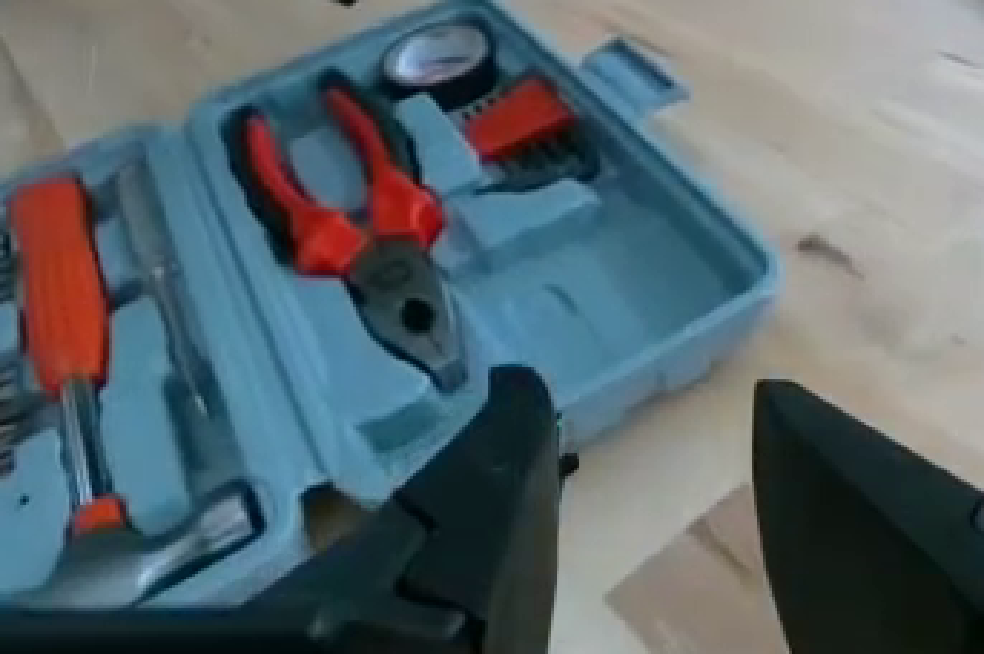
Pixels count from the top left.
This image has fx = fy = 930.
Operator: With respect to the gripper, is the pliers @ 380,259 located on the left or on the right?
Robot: Left
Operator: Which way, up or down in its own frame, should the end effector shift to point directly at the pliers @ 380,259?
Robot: Down
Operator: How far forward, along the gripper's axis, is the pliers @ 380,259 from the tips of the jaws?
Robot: 6.1 in
